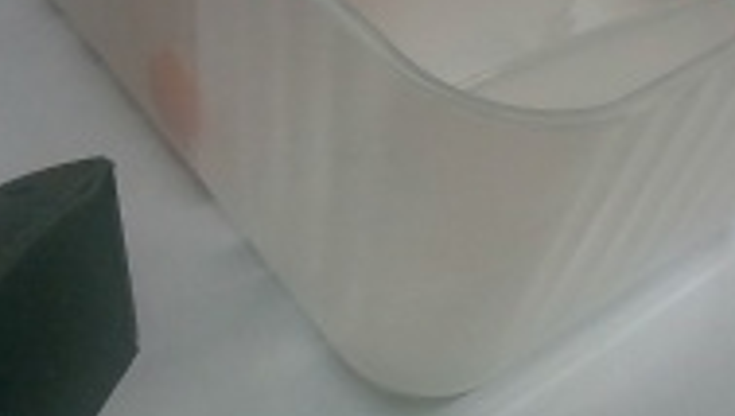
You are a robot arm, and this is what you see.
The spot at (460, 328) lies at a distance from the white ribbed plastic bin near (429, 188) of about 3.9 cm.
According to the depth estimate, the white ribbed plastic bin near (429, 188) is 12.8 cm from the camera.
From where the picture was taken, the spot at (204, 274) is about 20.4 cm away.
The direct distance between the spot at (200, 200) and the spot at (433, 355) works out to 8.4 cm.
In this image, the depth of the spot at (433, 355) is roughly 16.5 cm.
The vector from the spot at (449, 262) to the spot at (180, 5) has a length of 7.9 cm.
